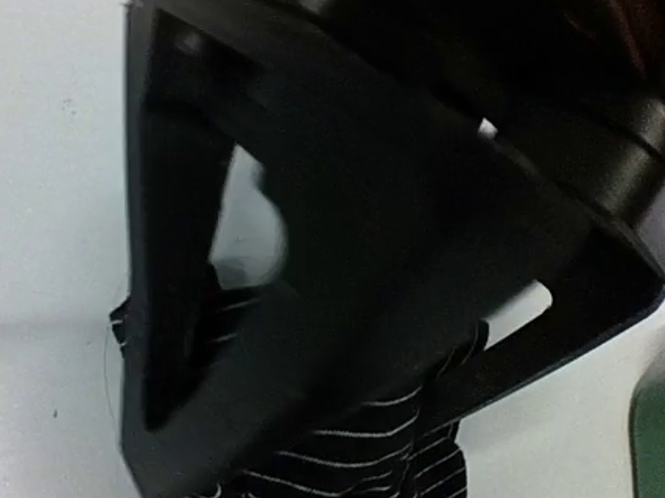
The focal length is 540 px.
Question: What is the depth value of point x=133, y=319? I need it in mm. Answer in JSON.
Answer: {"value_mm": 78}

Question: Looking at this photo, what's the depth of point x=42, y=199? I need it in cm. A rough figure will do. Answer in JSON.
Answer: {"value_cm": 12}

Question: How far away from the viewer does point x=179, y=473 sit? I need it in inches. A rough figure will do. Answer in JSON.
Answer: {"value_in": 3}

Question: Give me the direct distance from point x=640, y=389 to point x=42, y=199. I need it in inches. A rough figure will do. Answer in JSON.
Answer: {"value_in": 10}

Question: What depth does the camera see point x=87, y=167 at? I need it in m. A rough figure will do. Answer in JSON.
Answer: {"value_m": 0.12}

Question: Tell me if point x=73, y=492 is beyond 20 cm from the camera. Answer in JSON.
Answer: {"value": false}

